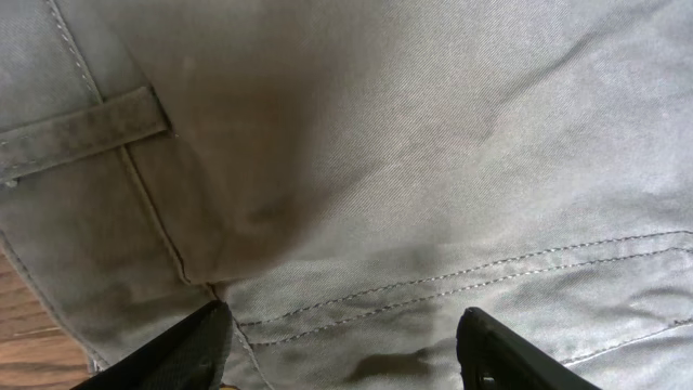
Prompt: What is the distance between the camera and the point at 105,283 (meters)? Reply in plain English.
Response: The distance from the camera to the point at 105,283 is 0.099 meters.

Prompt: What is the distance between the camera and the point at 235,204 (meters)? Reply in plain English.
Response: The distance from the camera to the point at 235,204 is 0.099 meters.

Prompt: What is the distance between the camera and the point at 131,96 (meters)? Reply in plain English.
Response: The distance from the camera to the point at 131,96 is 0.090 meters.

Prompt: What is the distance between the camera and the point at 342,109 (meters)? Reply in plain English.
Response: The distance from the camera to the point at 342,109 is 0.094 meters.

Prompt: What is the distance between the camera and the point at 211,348 (meters)? Reply in plain English.
Response: The distance from the camera to the point at 211,348 is 0.083 meters.

Prompt: What is the distance between the camera and the point at 593,237 (meters)? Reply in plain English.
Response: The distance from the camera to the point at 593,237 is 0.122 meters.

Prompt: the depth at the point at 106,262 (meters)? Reply in plain English.
Response: The point at 106,262 sits 0.098 meters from the camera.

Prompt: how far the point at 593,237 from the point at 235,204
Report lengths in meters. Reply in plain English.
Response: Straight-line distance, the point at 593,237 to the point at 235,204: 0.121 meters.

